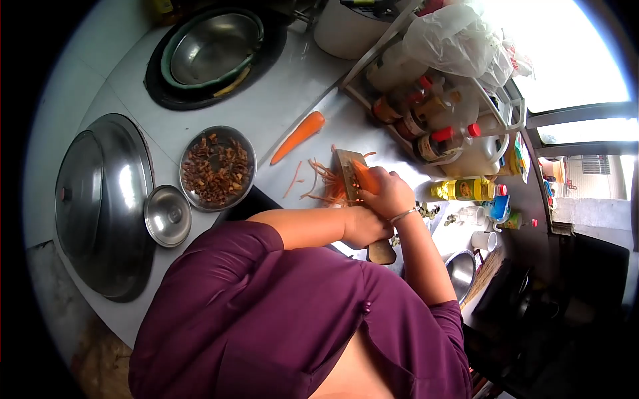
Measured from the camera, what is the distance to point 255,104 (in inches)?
17.98

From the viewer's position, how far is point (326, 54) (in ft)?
1.62

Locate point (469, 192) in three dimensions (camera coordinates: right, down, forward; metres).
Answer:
(0.437, -0.044, 0.566)

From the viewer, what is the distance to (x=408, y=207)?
368mm

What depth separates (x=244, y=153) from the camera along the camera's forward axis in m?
0.45

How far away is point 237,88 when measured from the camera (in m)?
0.44

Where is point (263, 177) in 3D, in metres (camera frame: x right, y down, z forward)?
(-0.190, -0.074, 0.509)

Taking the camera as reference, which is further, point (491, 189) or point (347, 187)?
point (491, 189)

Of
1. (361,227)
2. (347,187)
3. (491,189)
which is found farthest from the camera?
(491,189)

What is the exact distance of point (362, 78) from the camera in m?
0.53

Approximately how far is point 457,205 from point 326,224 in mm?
642

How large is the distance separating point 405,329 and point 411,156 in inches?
22.36

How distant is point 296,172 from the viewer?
21.37 inches

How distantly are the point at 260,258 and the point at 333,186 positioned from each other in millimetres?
364

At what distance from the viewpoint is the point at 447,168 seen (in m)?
0.64

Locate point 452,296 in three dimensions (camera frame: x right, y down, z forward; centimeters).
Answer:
(22.9, 17.7, 32.4)

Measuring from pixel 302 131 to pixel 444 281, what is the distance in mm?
481

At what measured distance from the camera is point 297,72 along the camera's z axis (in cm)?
48.2

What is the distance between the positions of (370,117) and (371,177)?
0.29 m

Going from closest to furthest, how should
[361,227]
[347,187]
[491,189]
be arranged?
[361,227] → [347,187] → [491,189]

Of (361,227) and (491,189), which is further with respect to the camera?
(491,189)

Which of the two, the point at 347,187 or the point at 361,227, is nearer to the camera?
the point at 361,227

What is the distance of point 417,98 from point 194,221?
2.095 feet
